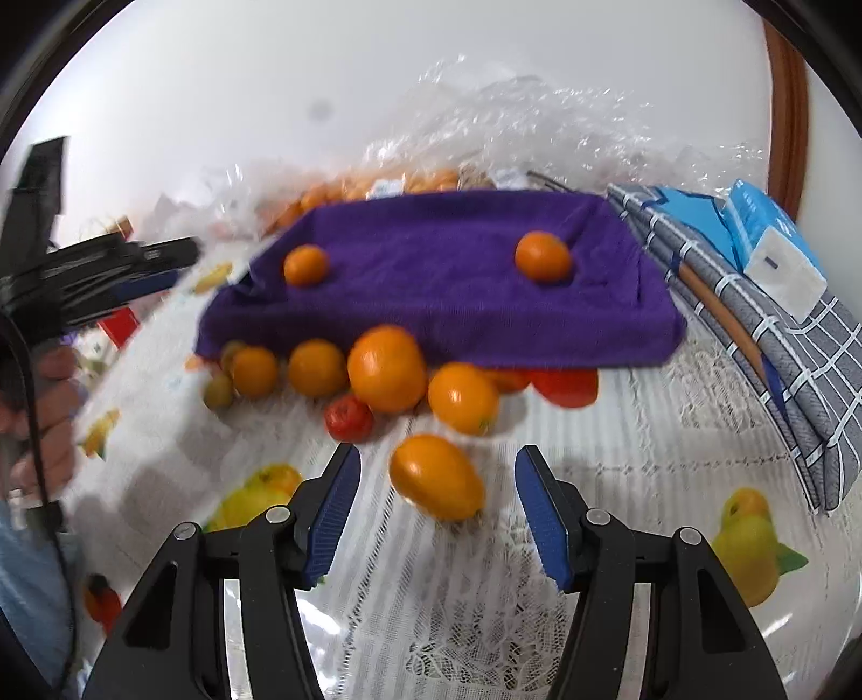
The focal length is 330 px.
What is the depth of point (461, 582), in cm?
11.1
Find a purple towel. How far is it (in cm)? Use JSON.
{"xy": [423, 263], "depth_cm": 27.1}
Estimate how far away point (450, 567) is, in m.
0.12
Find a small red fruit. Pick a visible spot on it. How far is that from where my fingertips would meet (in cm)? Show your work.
Where the fingertips would meet: at (440, 457), depth ~ 12.9 cm
Small red fruit: at (348, 419), depth ~ 15.6 cm
Ahead = object depth - fingertip depth = 15.6 - 12.9 = 2.7 cm
Right of the fingertips ~ -4.4 cm
Down from the fingertips ~ -1.1 cm
Straight-line distance = sqrt(ahead**2 + right**2 + down**2) = sqrt(2.7**2 + (-4.4)**2 + (-1.1)**2) = 5.3 cm
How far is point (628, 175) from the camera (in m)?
0.31
